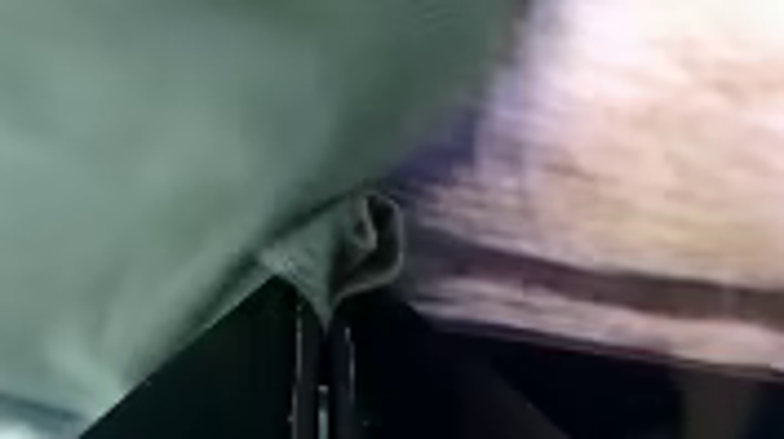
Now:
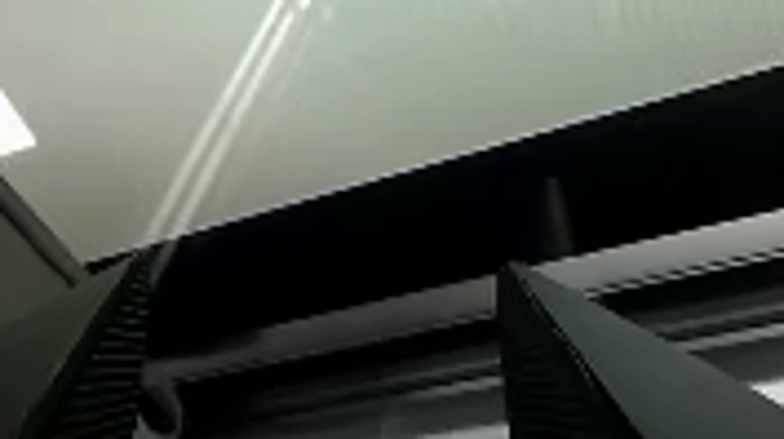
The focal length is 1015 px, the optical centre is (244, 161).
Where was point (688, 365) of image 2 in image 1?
on the gripper
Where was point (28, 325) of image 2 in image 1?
on the gripper
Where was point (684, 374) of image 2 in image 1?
on the gripper
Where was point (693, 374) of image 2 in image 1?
on the gripper
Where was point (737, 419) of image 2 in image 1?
on the gripper
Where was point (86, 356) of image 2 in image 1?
on the gripper
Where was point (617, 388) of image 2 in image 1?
on the gripper
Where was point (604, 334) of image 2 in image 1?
on the gripper
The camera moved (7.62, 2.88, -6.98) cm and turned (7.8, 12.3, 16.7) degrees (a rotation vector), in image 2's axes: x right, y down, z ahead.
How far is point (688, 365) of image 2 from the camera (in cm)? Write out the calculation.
Match in image 1: it moves with the camera, so can't triangulate
Depth by eye ~ 12.9 cm
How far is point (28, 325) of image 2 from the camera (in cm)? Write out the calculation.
Match in image 1: it moves with the camera, so can't triangulate
Depth by eye ~ 14.6 cm
